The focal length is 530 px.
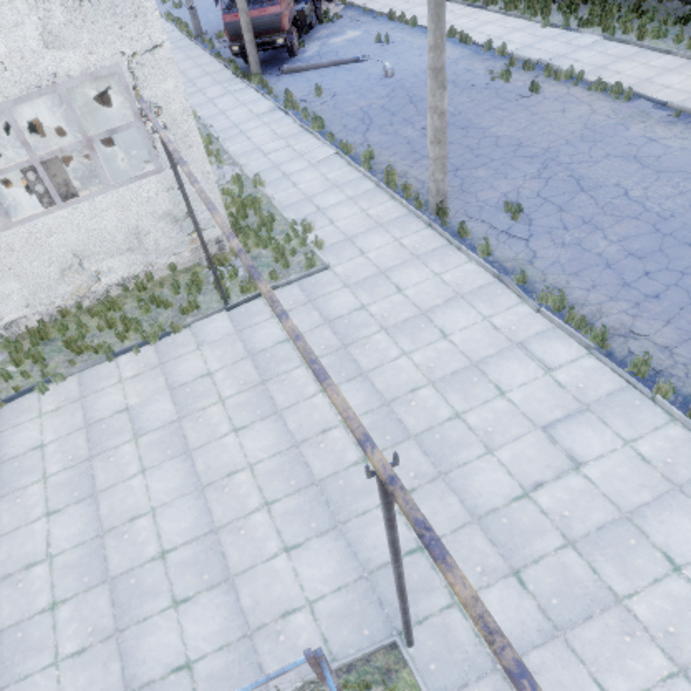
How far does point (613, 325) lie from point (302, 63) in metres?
21.0

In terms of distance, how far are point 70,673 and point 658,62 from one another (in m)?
24.8

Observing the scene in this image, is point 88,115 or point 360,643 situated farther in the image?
point 88,115

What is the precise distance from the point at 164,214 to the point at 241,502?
28.6 ft

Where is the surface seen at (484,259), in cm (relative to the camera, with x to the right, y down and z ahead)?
(338, -203, 1369)

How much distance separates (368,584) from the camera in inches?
313

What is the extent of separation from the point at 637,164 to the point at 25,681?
60.3ft

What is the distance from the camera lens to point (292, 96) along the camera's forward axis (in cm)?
2411

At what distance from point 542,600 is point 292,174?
15.5 meters

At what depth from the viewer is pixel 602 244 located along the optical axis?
528 inches

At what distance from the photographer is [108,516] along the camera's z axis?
375 inches

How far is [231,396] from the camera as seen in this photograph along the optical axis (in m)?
11.4

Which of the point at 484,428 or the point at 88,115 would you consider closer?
the point at 484,428

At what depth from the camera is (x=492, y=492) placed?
8872 millimetres

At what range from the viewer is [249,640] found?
24.7 feet

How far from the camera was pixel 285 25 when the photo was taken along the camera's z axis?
1034 inches

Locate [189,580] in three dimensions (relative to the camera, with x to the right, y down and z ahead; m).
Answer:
(-2.63, 3.97, 8.36)

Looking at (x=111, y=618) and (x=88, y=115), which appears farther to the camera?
(x=88, y=115)

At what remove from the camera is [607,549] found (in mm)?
7936

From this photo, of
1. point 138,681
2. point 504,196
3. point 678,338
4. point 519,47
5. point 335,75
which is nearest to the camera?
point 138,681

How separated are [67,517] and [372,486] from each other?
19.5 feet

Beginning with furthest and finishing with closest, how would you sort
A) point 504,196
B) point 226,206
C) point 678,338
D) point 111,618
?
1. point 226,206
2. point 504,196
3. point 678,338
4. point 111,618

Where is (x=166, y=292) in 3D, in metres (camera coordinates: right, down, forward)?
(-5.05, -1.42, 14.81)
